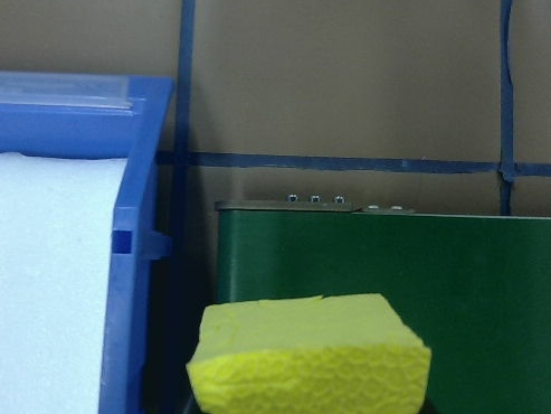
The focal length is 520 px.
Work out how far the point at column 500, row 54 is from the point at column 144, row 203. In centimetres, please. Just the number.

29.1

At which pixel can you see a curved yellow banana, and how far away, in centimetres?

Not found.

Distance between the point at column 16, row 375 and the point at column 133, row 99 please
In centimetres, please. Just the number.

18.9

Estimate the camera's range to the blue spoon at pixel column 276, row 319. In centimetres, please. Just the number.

Blue spoon not visible.

